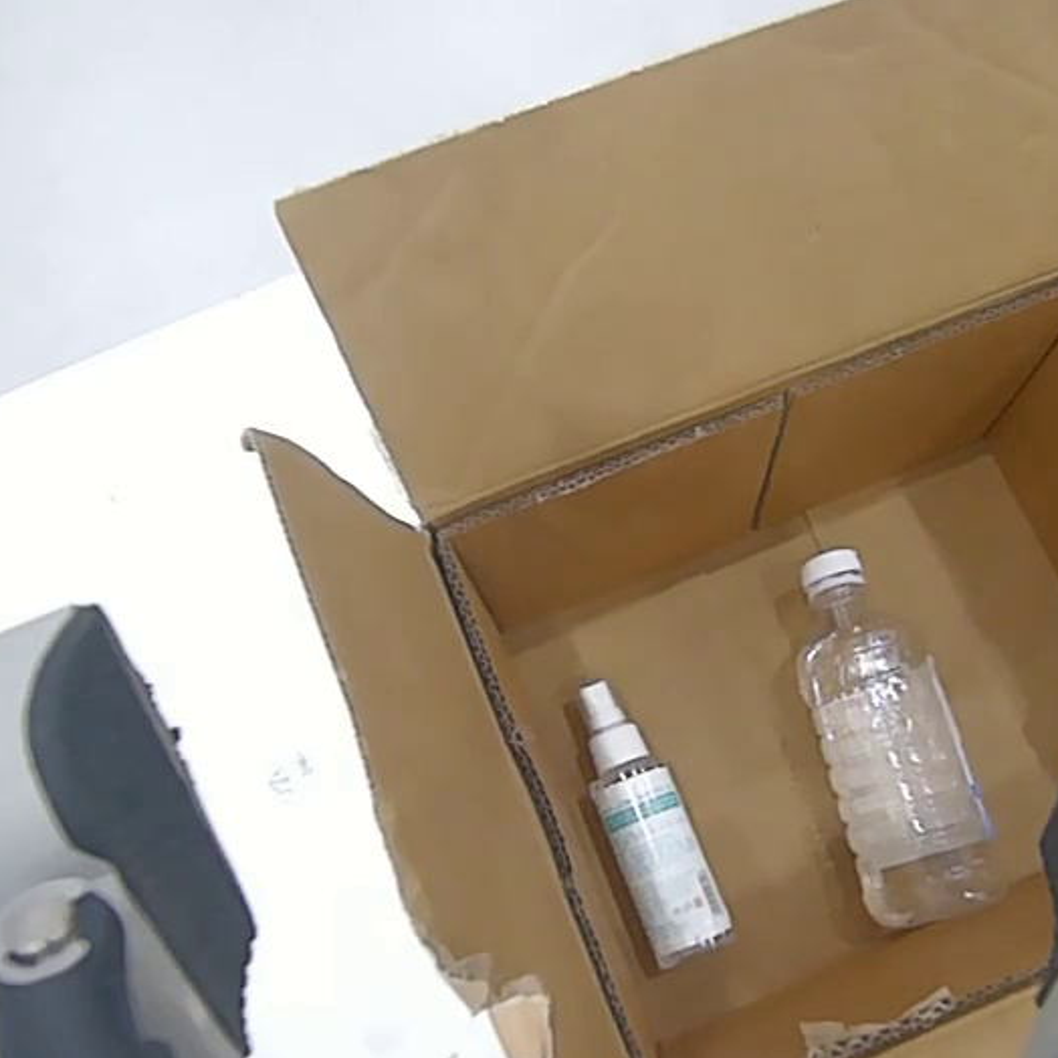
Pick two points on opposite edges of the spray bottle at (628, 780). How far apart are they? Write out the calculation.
True size ~ 13.9 cm
Opposite edges: (590, 684), (697, 952)
Size in pixels = sqrt((697 - 590)**2 + (952 - 684)**2) = 289 px
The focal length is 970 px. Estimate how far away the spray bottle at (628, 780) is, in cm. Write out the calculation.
Distance from the camera = focal length * true size / size in pixels = 970 * 13.9 / 289 = 46.7 cm
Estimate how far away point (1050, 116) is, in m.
0.35
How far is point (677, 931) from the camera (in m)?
0.45
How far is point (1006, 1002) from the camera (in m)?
0.32
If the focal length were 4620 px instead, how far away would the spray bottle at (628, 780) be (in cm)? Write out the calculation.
Distance from the camera = focal length * true size / size in pixels = 4620 * 13.9 / 289 = 222.2 cm
